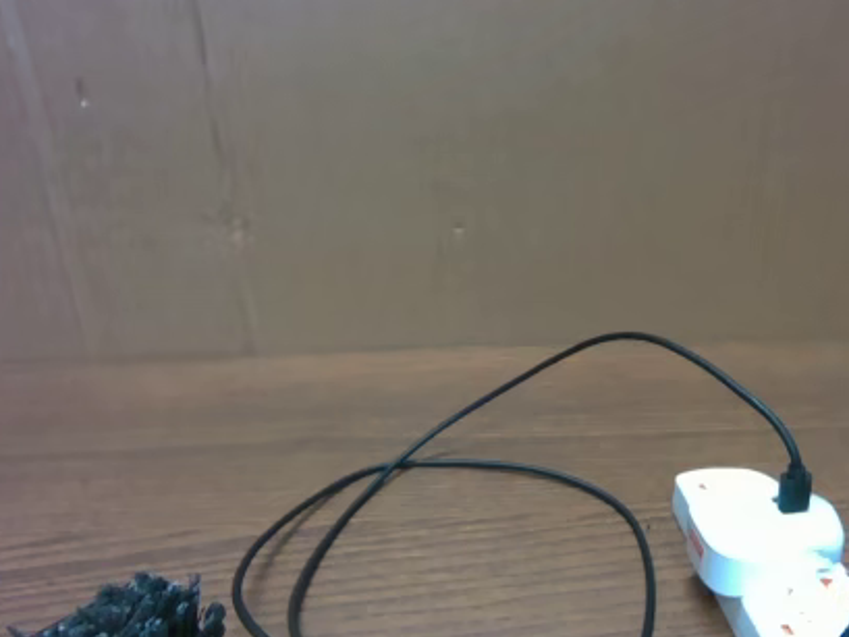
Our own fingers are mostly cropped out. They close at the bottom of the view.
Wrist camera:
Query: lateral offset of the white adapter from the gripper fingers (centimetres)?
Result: 10.8 cm to the right.
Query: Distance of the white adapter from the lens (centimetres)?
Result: 30.5 cm.
